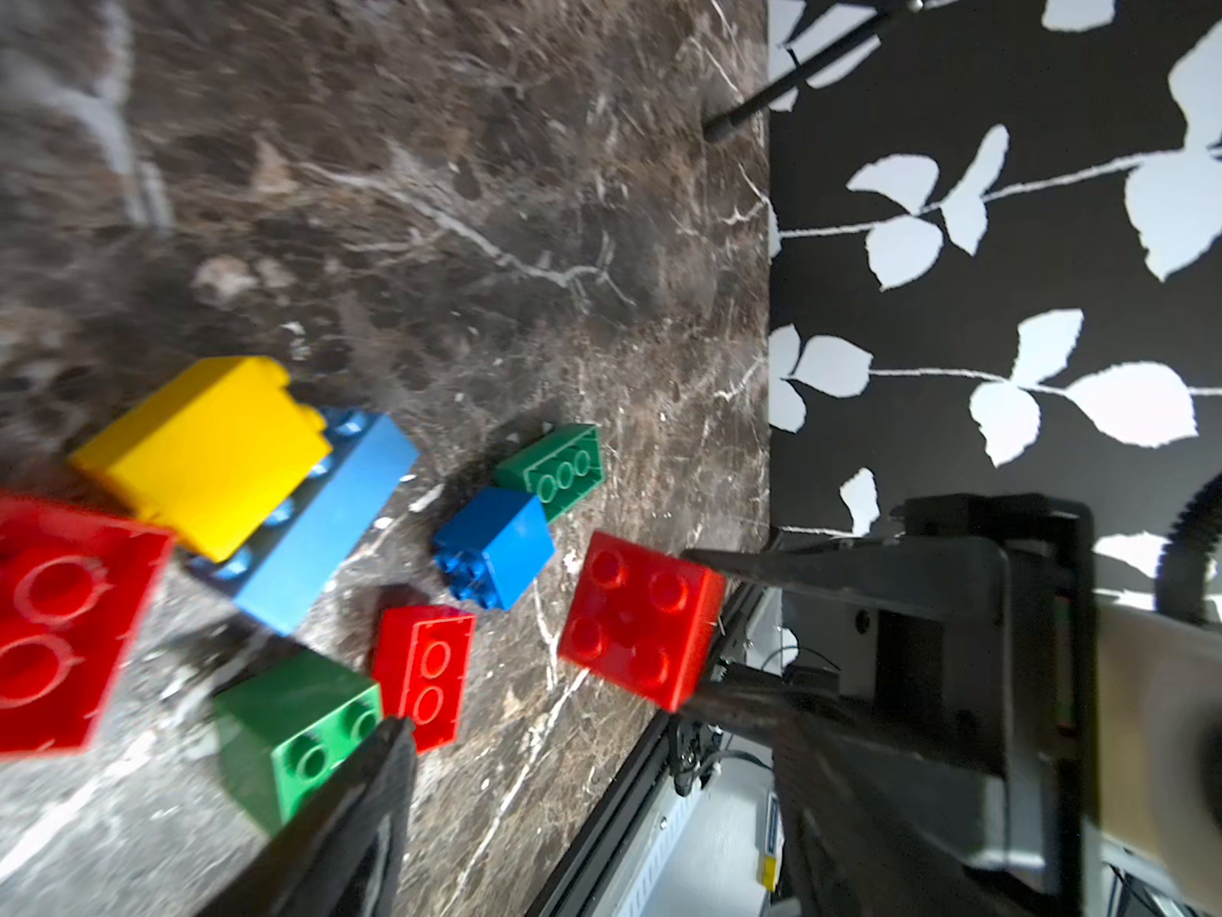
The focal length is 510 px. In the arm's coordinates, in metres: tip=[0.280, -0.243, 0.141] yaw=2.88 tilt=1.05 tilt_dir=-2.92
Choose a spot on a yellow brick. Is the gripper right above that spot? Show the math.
Yellow brick: pixel (215, 447)
Going straight down, the gripper lands at: (308, 623)
Offset right in the picture ≈ -0.022 m
Offset up in the picture ≈ 0.049 m
Picture right, in the arm's axes = (cos(yaw), sin(yaw)) = (cos(2.88), sin(2.88)) = (-0.966, 0.259)
Picture up, in the arm's axes = (-sin(yaw), cos(yaw)) = (-0.259, -0.966)
Move = offset right · picture right + offset up · picture up = -0.022 · (-0.966, 0.259) + 0.049 · (-0.259, -0.966) = (0.009, -0.053) m
Goal = tip + move = (0.280, -0.243) + (0.009, -0.053) = (0.289, -0.296) m
Distance to move = √(0.009² + (-0.053)²) = 0.054 m
Lined up (within 0.02 m)? 0.054 ≥ 0.02, so no
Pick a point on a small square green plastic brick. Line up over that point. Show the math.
Small square green plastic brick: pixel (297, 717)
Going straight down, the gripper lands at: (308, 623)
Offset right in the picture ≈ -0.002 m
Offset up in the picture ≈ -0.026 m
Picture right, in the arm's axes = (cos(yaw), sin(yaw)) = (cos(2.88), sin(2.88)) = (-0.966, 0.259)
Picture up, in the arm's axes = (-sin(yaw), cos(yaw)) = (-0.259, -0.966)
Move = offset right · picture right + offset up · picture up = -0.002 · (-0.966, 0.259) + (-0.026) · (-0.259, -0.966) = (0.009, 0.025) m
Goal = tip + move = (0.280, -0.243) + (0.009, 0.025) = (0.289, -0.218) m
Distance to move = √(0.009² + 0.025²) = 0.027 m
Lined up before the move (within 0.02 m)? 0.027 ≥ 0.02, so no
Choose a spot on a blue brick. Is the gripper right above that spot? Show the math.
Blue brick: pixel (496, 545)
Going straight down, the gripper lands at: (308, 623)
Offset right in the picture ≈ 0.077 m
Offset up in the picture ≈ 0.006 m
Picture right, in the arm's axes = (cos(yaw), sin(yaw)) = (cos(2.88), sin(2.88)) = (-0.966, 0.259)
Picture up, in the arm's axes = (-sin(yaw), cos(yaw)) = (-0.259, -0.966)
Move = offset right · picture right + offset up · picture up = 0.077 · (-0.966, 0.259) + 0.006 · (-0.259, -0.966) = (-0.076, 0.014) m
Goal = tip + move = (0.280, -0.243) + (-0.076, 0.014) = (0.204, -0.229) m
Distance to move = √((-0.076)² + 0.014²) = 0.077 m
Lined up (within 0.02 m)? 0.077 ≥ 0.02, so no
